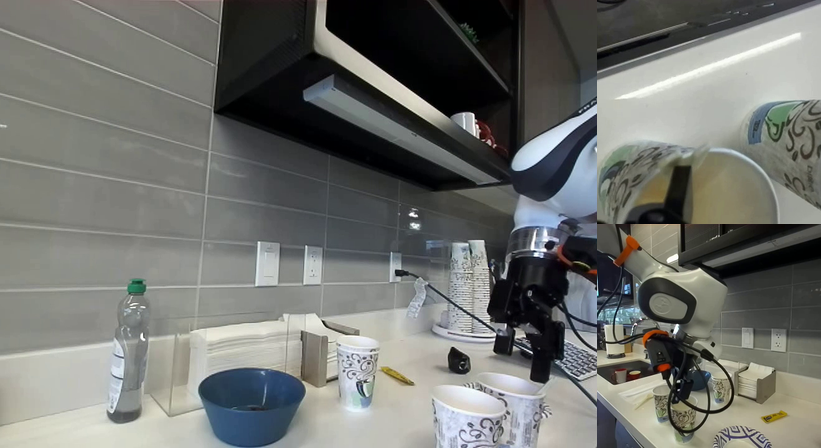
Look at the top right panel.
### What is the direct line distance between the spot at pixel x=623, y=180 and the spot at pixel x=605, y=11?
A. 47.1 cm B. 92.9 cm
B. 92.9 cm

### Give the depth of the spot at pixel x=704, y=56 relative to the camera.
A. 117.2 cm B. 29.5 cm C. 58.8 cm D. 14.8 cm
B. 29.5 cm

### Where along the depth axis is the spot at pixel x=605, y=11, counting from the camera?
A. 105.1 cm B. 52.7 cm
A. 105.1 cm

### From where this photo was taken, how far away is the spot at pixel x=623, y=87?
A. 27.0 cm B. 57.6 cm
A. 27.0 cm

